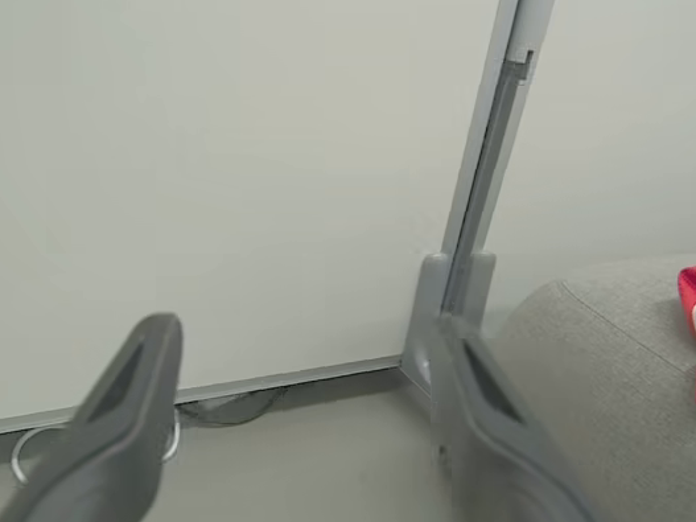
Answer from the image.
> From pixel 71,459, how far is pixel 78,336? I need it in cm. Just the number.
65
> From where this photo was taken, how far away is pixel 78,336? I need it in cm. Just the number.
67
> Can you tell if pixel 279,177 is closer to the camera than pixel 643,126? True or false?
true
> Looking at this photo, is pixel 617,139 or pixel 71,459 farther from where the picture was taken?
pixel 617,139
